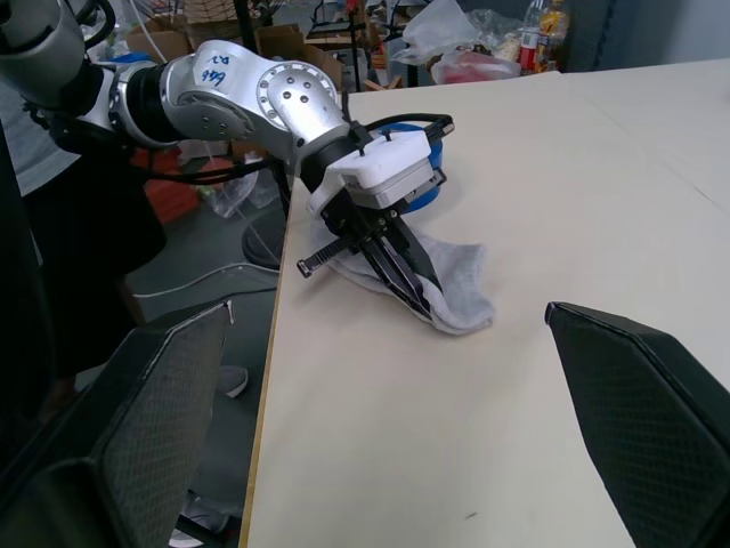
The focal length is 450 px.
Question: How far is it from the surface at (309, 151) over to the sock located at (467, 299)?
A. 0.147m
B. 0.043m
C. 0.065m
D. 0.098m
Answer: A. 0.147m

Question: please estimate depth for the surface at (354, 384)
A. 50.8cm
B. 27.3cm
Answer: B. 27.3cm

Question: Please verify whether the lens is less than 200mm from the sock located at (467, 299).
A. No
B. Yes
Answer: A. No

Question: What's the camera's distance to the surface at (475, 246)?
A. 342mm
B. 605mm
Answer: A. 342mm

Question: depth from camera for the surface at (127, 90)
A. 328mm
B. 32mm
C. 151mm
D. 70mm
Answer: A. 328mm

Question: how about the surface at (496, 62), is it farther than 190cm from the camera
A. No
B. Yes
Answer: A. No

